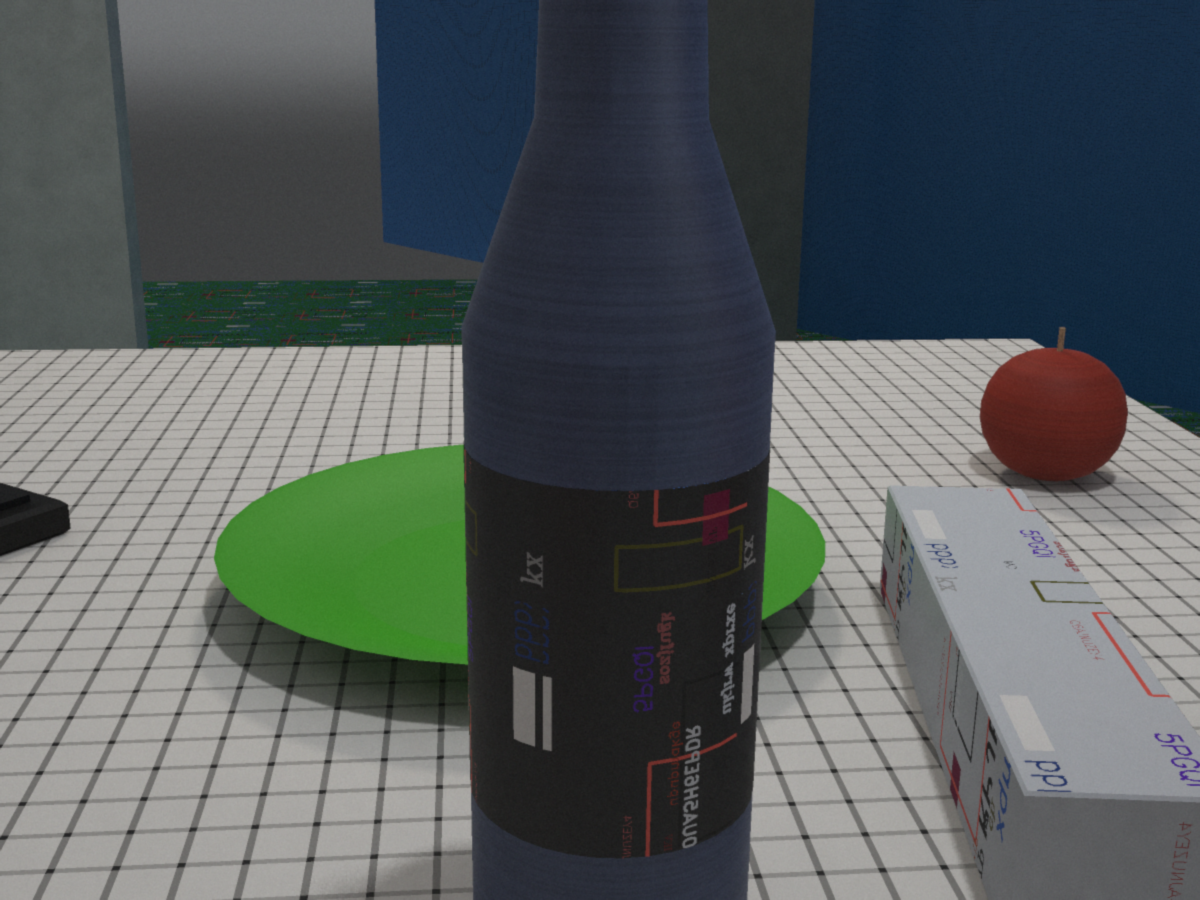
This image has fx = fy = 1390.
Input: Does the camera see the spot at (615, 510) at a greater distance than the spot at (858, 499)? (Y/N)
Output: N
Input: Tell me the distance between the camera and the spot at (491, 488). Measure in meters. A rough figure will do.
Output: 0.26 m
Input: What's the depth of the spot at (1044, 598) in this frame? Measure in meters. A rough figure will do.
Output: 0.39 m
